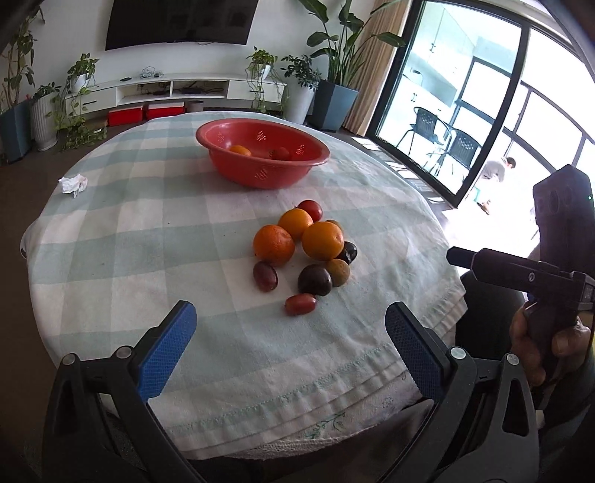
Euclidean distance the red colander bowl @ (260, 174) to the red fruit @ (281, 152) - 11.2 centimeters
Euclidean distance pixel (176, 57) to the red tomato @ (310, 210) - 226.6 centimeters
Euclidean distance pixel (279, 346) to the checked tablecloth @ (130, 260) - 15.4 centimeters
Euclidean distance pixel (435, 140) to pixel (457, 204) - 82.8 centimeters
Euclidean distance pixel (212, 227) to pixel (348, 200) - 21.1 centimeters
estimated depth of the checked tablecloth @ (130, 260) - 17.6 centimeters
